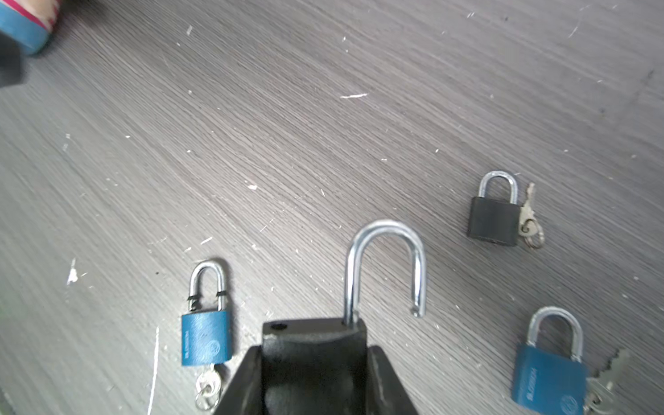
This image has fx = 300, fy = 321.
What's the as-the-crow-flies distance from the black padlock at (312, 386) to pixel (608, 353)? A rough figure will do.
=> about 23 cm
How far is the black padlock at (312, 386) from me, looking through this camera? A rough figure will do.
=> about 8 cm
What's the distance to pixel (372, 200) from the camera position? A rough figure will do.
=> about 25 cm
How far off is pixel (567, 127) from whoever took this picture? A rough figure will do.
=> about 24 cm
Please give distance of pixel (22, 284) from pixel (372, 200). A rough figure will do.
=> about 33 cm
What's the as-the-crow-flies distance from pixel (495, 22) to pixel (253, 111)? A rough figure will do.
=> about 23 cm
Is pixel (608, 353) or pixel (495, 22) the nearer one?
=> pixel (608, 353)
